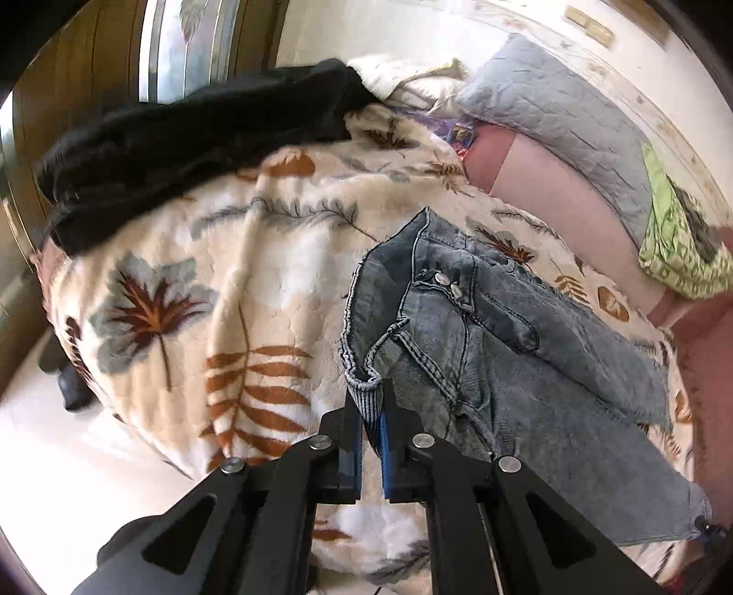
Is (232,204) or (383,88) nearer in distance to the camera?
(232,204)

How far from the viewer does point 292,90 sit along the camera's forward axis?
34.3cm

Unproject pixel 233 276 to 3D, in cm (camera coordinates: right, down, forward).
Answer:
(-11.1, -3.1, 21.6)

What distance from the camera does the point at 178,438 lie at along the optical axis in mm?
151

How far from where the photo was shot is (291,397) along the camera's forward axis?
0.182m

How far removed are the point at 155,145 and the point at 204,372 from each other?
0.298 metres

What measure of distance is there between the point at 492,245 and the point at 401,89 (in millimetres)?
491

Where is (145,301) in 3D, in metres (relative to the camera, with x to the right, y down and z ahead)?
(-0.192, -0.011, 0.191)

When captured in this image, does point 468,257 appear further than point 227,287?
Yes

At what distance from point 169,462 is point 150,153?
34.2 centimetres

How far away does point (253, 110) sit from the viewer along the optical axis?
318 millimetres

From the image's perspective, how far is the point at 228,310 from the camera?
199mm

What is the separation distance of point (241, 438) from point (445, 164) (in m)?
0.604

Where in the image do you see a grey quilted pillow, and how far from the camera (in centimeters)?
(564, 115), 40.3 centimeters

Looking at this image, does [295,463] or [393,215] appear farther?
[393,215]

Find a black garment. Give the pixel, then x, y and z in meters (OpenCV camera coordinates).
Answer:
(183, 137), at (-0.238, -0.231, 0.256)

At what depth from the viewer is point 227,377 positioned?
174 millimetres

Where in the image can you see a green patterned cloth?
(678, 247)

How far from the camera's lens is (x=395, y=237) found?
315 mm

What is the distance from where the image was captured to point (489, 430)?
183 mm
